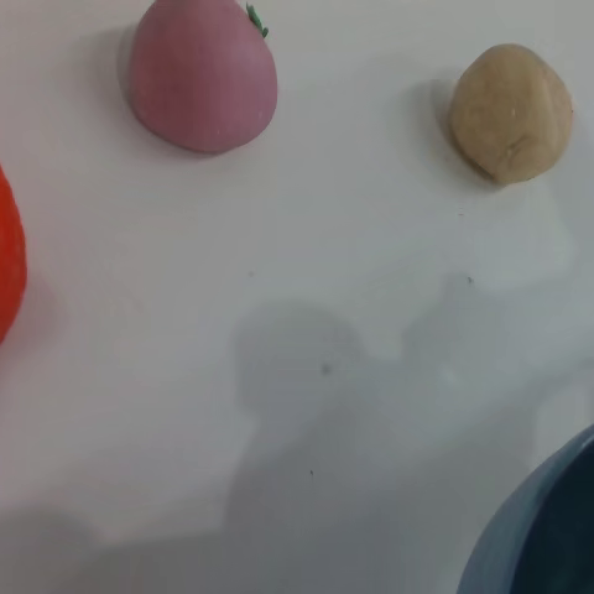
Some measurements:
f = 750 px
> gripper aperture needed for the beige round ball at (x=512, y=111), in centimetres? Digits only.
6.1
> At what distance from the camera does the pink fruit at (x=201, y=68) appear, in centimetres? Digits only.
27.7
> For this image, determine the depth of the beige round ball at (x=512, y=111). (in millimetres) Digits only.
350
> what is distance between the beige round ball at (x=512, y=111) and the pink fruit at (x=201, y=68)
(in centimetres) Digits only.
15.5
